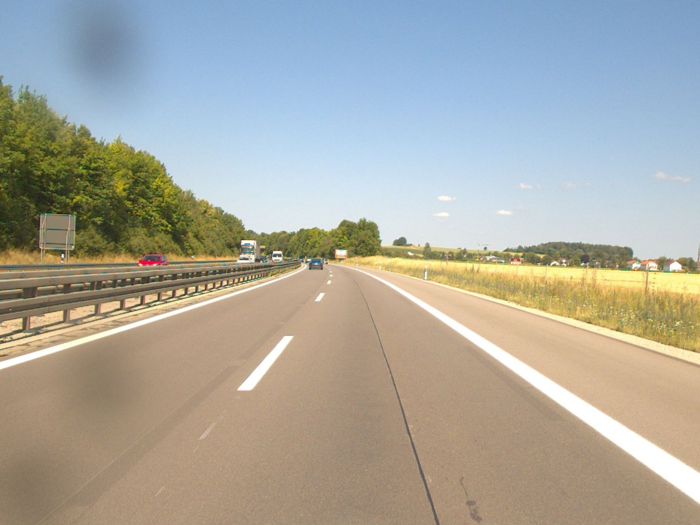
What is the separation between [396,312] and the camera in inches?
792

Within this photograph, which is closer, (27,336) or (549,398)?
(549,398)

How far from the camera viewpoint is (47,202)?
6960cm

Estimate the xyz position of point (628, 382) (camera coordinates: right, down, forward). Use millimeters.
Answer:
(3461, 1417, 9114)

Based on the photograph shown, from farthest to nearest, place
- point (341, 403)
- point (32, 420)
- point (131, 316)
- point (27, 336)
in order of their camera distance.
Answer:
point (131, 316)
point (27, 336)
point (341, 403)
point (32, 420)

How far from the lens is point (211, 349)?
40.3ft

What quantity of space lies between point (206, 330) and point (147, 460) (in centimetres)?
982

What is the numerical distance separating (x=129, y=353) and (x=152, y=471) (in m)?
6.74

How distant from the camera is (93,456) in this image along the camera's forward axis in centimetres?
573

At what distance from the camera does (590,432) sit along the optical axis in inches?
255

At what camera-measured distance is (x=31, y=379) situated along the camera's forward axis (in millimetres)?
9183

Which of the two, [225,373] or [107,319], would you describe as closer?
[225,373]

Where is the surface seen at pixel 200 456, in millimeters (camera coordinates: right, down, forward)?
(-1138, 1411, 5711)

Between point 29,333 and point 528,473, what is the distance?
11.4 m

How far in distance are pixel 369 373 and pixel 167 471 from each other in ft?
15.6

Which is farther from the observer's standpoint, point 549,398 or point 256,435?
point 549,398

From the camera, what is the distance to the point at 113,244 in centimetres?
7892

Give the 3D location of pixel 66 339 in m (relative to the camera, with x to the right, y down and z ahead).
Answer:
(-5.17, 1.33, 13.73)

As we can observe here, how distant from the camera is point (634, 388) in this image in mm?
8711

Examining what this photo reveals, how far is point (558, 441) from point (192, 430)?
3.14 metres

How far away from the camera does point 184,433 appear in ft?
21.5

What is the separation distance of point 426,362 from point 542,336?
4400 mm

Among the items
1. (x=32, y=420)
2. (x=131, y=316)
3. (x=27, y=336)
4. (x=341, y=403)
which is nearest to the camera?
(x=32, y=420)
